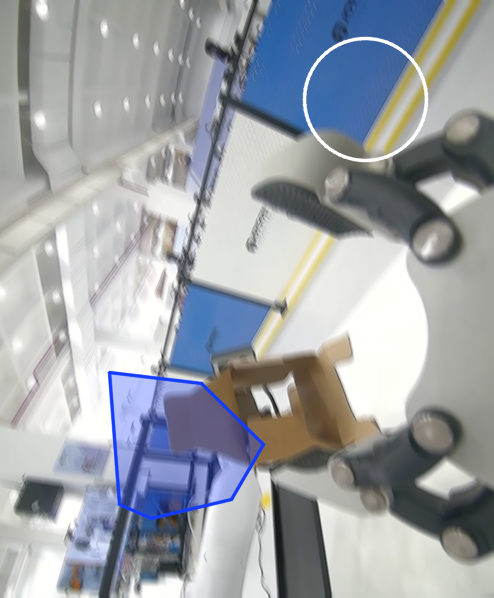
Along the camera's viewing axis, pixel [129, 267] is 23.2 feet out.
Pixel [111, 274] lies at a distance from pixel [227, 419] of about 24.6 feet.
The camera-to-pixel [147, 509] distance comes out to 10.6 feet.
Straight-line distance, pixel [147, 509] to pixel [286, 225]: 13.1 feet.
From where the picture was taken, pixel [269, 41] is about 5.0 feet away.
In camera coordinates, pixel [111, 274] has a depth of 22.3 feet.
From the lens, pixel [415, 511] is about 0.2 feet away.
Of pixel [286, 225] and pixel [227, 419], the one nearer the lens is pixel [227, 419].
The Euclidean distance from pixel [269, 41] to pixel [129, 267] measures 21.2 feet.
